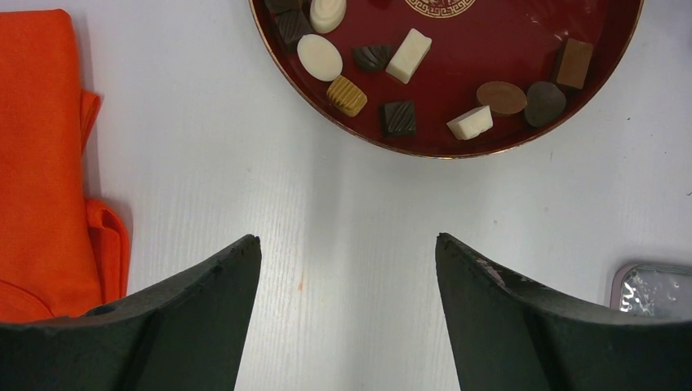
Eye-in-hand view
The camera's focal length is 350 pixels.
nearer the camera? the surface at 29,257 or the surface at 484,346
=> surface at 484,346
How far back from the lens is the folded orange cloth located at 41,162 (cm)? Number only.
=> 25.9
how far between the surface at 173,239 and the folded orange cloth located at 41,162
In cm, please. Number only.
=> 10.8
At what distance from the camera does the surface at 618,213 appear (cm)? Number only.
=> 28.9
